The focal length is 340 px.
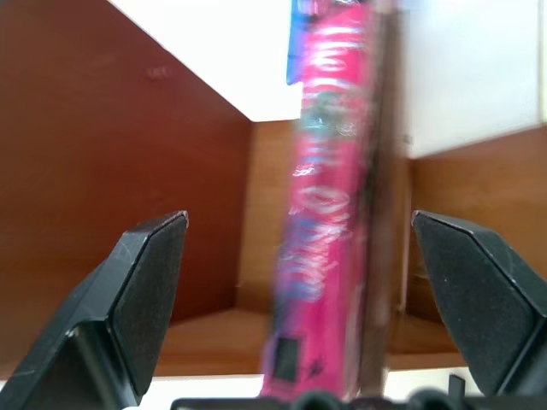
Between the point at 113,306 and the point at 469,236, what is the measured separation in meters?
0.080

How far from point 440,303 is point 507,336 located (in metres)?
0.023

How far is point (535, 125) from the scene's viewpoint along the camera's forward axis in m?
0.251

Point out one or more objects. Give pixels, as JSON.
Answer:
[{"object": "book", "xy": [329, 214]}]

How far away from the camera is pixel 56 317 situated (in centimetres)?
6.2

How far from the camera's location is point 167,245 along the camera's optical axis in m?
0.087

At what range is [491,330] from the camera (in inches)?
2.83

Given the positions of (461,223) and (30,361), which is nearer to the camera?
(30,361)

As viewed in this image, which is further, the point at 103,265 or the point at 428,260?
the point at 428,260

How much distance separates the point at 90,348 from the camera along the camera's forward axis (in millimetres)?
62

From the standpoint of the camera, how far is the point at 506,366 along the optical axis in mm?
68

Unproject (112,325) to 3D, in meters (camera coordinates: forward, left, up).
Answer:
(0.063, 0.030, -0.023)

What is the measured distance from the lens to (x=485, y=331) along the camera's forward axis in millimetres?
74

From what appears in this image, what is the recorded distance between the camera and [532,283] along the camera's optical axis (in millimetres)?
67

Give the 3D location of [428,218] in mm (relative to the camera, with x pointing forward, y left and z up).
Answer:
(100, -46, -4)

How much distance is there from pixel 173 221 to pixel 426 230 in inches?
2.92

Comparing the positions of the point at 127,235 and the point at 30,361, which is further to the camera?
the point at 127,235

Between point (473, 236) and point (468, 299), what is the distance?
1.5 cm
